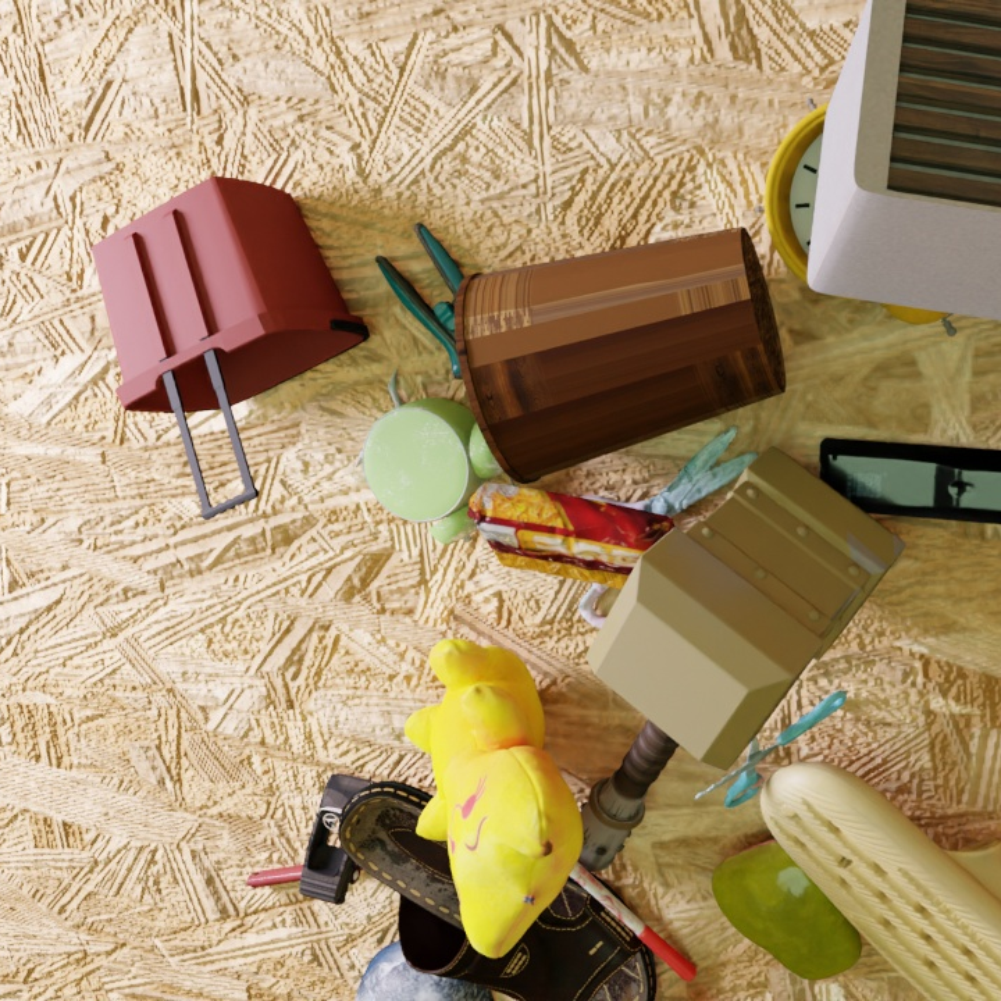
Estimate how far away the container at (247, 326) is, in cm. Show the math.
Edge pixels: (103, 239), (252, 500)
True size parallel to the image plane ~ 19.8 cm
Apparent size = sqrt((252 - 103)**2 + (500 - 239)**2) = 301 px
Focal length ~ 1280 px
Distance = focal length * true size / apparent size = 1280 * 19.8 / 301 = 84.2 cm
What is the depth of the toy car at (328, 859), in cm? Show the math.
Edge pixels: (351, 776), (322, 900)
True size parallel to the image plane ~ 9.5 cm
Apparent size = sqrt((351 - 322)**2 + (900 - 776)**2) = 127 px
Distance = focal length * true size / apparent size = 1280 * 9.5 / 127 = 95.7 cm
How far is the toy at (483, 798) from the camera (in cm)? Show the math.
Edge pixels: (437, 645), (532, 925)
True size parallel to the image plane ~ 19.4 cm
Apparent size = sqrt((532 - 437)**2 + (925 - 645)**2) = 296 px
Distance = focal length * true size / apparent size = 1280 * 19.4 / 296 = 83.9 cm
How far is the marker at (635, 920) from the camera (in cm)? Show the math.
Edge pixels: (573, 869), (694, 978)
True size parallel to the image plane ~ 11.4 cm
Apparent size = sqrt((694 - 573)**2 + (978 - 869)**2) = 163 px
Distance = focal length * true size / apparent size = 1280 * 11.4 / 163 = 89.5 cm
